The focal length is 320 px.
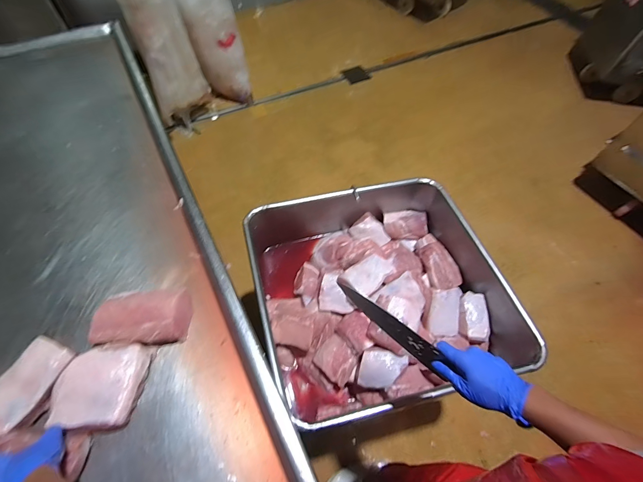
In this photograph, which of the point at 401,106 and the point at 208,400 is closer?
the point at 208,400

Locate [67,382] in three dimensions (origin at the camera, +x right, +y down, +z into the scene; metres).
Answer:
(-0.456, 0.255, 0.568)

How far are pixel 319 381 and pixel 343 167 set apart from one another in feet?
4.917

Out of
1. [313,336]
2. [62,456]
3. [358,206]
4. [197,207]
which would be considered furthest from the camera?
[358,206]

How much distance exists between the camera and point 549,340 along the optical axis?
5.668 feet

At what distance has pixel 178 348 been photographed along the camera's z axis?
2.196 feet

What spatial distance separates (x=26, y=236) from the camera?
815 millimetres

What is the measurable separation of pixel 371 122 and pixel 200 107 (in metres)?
1.337

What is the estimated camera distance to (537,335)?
32.22 inches

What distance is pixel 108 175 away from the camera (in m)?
0.916

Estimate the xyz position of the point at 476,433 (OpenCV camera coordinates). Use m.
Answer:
(0.665, 0.828, 1.357)

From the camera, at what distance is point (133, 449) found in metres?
0.576

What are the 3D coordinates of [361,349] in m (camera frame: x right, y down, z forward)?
(0.114, 0.313, 0.908)

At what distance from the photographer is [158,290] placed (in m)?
0.706

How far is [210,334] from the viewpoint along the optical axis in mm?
681

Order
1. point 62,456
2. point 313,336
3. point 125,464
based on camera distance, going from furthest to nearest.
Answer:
point 313,336 → point 125,464 → point 62,456

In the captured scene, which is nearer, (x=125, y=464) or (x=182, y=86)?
(x=125, y=464)

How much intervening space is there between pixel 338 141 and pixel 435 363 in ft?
5.882

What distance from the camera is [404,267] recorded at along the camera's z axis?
106.8 centimetres

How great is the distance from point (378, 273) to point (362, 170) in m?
1.311

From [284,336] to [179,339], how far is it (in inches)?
14.24

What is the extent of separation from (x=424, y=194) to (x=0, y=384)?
1.181 metres

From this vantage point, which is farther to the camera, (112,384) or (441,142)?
(441,142)
